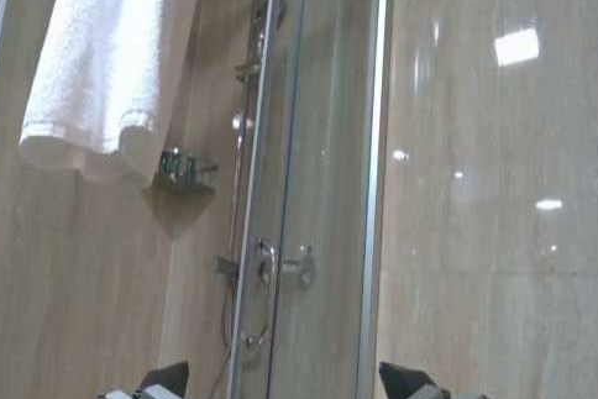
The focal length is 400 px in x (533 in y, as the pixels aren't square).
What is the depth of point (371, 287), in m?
1.005
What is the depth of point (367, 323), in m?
1.004
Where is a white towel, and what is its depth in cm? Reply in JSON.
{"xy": [108, 73], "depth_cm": 57.7}
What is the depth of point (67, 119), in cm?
53.1
